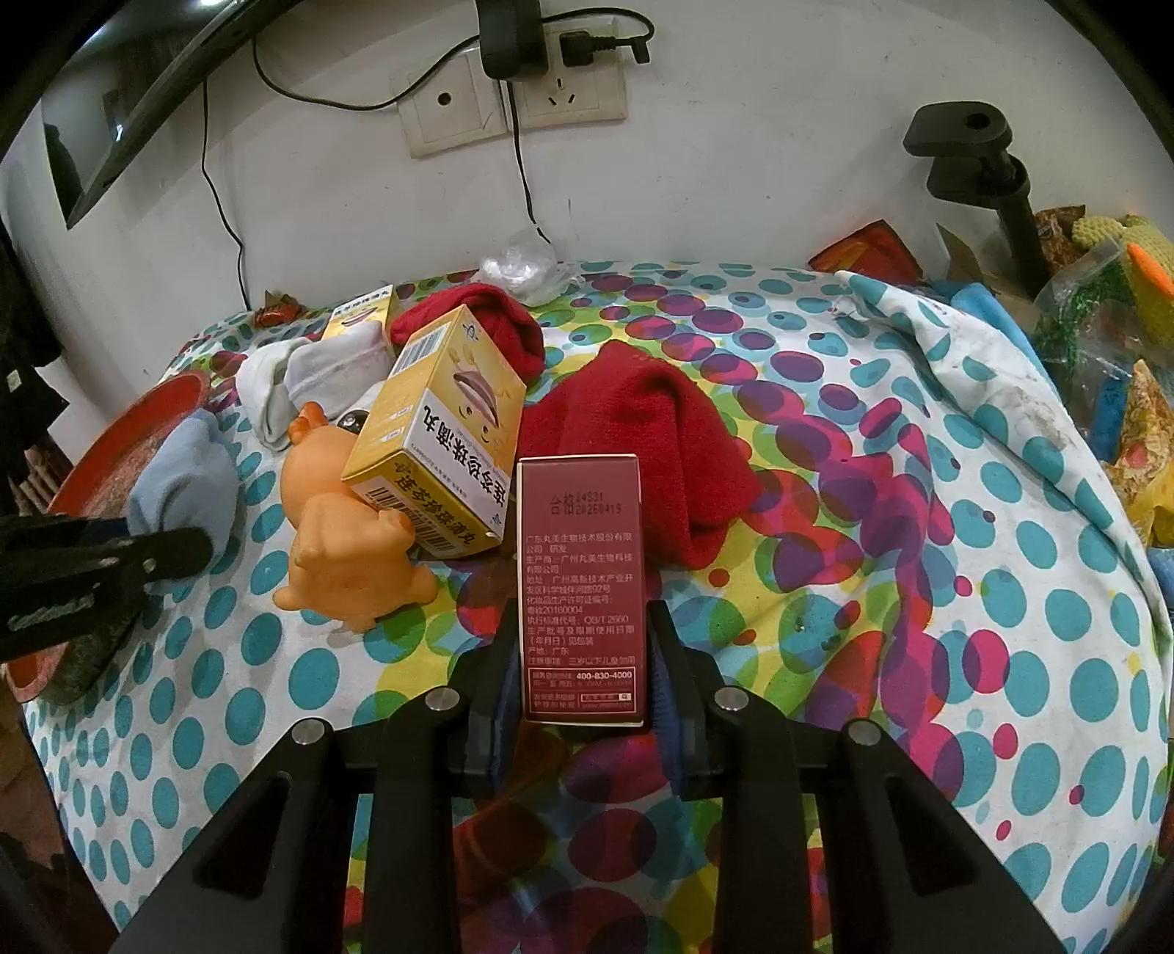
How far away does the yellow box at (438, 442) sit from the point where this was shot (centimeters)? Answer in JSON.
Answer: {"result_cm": 13.0}
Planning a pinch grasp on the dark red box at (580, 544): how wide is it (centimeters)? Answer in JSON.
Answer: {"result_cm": 2.7}
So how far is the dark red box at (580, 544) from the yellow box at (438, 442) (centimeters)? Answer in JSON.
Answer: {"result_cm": 6.0}
